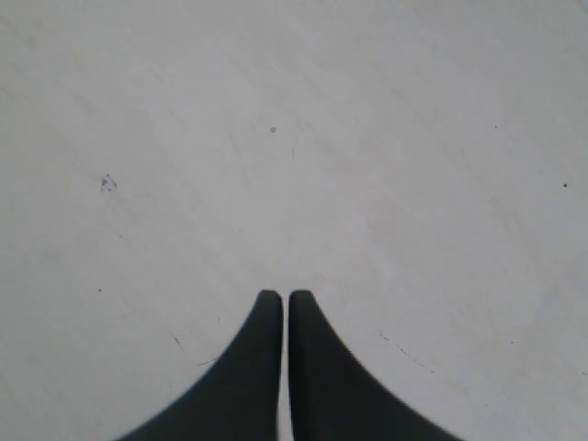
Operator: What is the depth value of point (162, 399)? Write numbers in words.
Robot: twenty-nine centimetres
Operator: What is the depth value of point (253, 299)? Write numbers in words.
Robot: thirty-two centimetres
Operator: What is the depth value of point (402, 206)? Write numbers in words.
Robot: thirty-six centimetres
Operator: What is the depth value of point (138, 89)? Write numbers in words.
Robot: thirty-three centimetres
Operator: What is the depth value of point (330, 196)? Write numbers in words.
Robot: thirty-five centimetres
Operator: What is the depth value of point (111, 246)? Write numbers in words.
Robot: thirty-one centimetres
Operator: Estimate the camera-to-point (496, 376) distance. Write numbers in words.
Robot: thirty-five centimetres
